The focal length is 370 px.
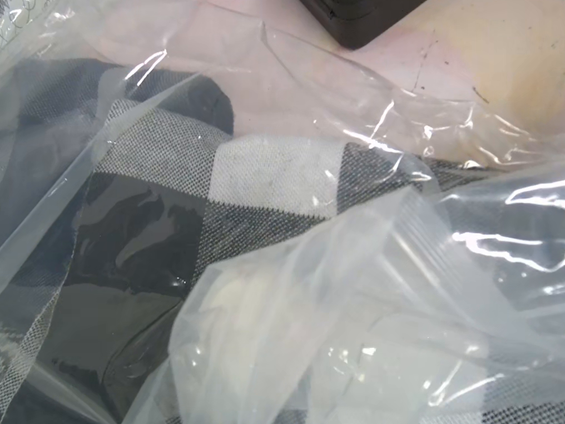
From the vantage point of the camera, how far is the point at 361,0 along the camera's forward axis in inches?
8.96

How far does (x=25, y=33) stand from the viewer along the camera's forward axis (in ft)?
1.094

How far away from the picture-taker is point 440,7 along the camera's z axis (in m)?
0.263

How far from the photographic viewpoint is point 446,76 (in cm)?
24.6

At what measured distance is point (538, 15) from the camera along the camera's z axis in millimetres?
246

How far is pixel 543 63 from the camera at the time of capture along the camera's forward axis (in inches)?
9.27

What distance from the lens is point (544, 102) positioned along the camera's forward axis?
22.8cm

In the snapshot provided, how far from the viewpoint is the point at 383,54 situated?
0.855 ft

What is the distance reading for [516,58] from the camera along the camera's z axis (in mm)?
240
